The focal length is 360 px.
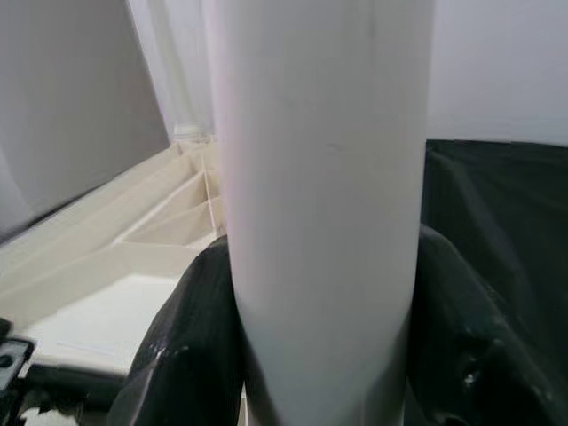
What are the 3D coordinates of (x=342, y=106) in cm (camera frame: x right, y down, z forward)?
(0.9, -1.5, 5.3)

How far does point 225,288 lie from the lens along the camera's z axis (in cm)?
6.4

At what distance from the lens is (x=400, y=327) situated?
2.48 inches

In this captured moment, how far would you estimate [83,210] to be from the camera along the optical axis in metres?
0.404

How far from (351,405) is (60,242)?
0.356 m

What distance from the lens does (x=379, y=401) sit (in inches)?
2.55

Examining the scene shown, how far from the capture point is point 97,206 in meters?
0.417

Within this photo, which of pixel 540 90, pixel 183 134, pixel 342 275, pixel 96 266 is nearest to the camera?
pixel 342 275

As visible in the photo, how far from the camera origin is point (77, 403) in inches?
7.02

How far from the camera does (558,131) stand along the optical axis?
1.379 feet

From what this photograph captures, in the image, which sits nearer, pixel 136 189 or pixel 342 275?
pixel 342 275

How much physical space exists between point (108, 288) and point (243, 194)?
27.4 cm

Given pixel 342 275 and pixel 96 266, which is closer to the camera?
pixel 342 275

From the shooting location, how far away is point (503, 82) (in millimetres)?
438

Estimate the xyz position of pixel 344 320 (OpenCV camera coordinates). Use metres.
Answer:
(0.010, 0.018, 0.058)

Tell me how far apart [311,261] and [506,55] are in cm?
49.2

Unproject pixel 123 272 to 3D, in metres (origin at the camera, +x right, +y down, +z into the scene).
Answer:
(-0.139, 0.055, 0.308)

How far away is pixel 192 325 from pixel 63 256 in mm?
333

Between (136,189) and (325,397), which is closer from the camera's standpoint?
(325,397)

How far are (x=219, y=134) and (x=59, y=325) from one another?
258 mm

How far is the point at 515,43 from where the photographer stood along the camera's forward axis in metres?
0.417

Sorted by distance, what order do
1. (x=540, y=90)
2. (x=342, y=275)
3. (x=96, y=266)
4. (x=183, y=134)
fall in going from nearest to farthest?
(x=342, y=275) < (x=96, y=266) < (x=540, y=90) < (x=183, y=134)

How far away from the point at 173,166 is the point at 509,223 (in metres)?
0.417
